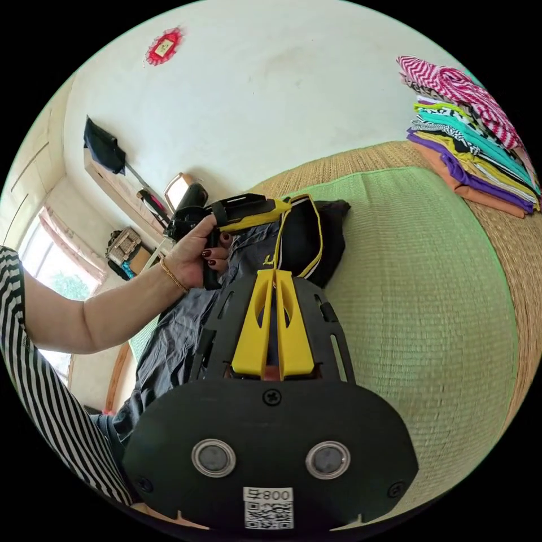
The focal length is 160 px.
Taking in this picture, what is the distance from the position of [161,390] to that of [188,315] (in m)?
0.284

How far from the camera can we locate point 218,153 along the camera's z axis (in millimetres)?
881

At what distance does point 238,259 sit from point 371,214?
0.424 meters

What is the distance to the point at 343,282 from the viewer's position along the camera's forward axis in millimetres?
288

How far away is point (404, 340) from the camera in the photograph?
0.171 metres

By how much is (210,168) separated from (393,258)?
4.232 ft

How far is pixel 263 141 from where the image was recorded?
0.746m

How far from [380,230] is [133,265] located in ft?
11.778

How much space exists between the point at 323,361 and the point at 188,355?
44.1 centimetres

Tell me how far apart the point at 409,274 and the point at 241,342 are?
30.1 centimetres

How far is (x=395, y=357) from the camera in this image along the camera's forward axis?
0.167m

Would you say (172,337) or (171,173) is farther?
(171,173)

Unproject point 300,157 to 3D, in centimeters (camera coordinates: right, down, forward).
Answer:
(17.8, -69.4, 77.9)

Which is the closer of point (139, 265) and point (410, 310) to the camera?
point (410, 310)

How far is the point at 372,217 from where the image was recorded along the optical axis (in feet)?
1.086

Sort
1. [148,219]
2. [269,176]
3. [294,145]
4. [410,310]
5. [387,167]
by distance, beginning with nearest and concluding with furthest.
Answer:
[410,310] → [387,167] → [294,145] → [269,176] → [148,219]

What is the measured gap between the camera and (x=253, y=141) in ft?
2.488

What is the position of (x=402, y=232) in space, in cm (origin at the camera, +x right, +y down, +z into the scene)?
(28.5, -8.9, 26.2)

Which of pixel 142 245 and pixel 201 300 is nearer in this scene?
pixel 201 300

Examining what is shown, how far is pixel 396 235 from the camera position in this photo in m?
0.269

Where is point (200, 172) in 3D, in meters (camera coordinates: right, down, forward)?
(-0.562, -0.825, 1.053)

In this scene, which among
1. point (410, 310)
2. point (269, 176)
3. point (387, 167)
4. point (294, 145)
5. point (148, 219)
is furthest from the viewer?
point (148, 219)

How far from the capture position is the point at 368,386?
164 millimetres
